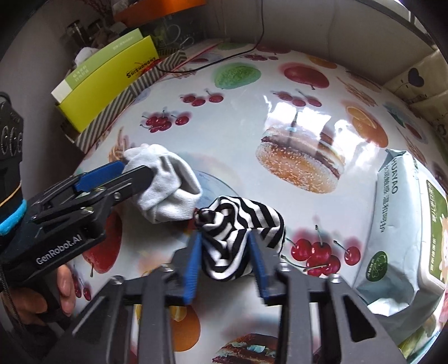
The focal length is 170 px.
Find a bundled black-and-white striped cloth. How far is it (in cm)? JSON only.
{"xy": [224, 224], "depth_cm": 11.1}
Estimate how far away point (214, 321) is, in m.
0.110
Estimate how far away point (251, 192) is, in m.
0.152
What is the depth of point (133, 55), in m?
0.263
